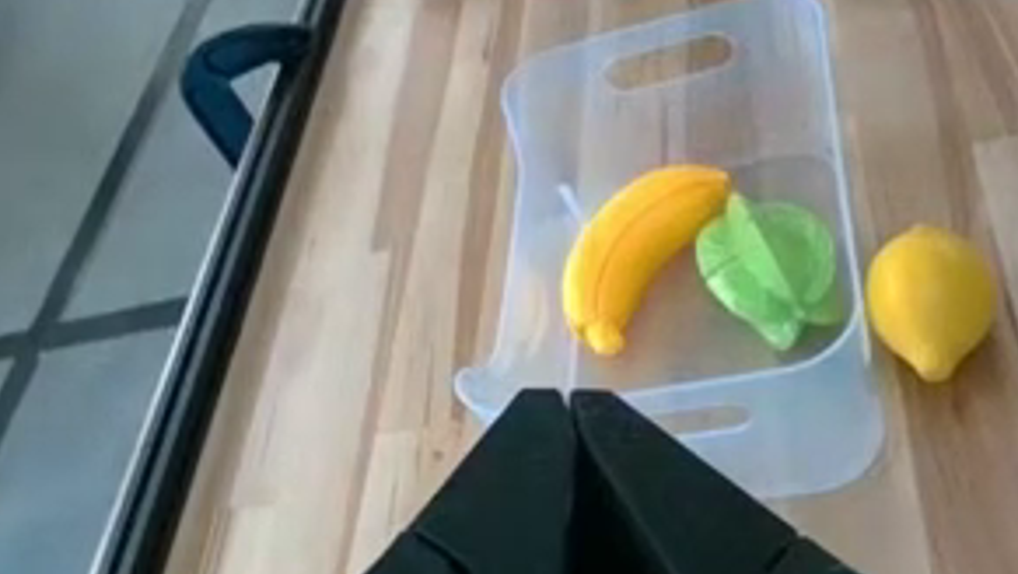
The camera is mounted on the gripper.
Question: Estimate the camera-relative 3D coordinates of the lemon. Units: cm. Axes: x right, y down, z forward.
Answer: 15.8, 1.5, 39.3

Question: Where in 3D space is the yellow banana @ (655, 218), relative to the camera? Use the camera axes x right, y down, z forward and give the answer in cm.
Answer: 7.1, -1.3, 46.5

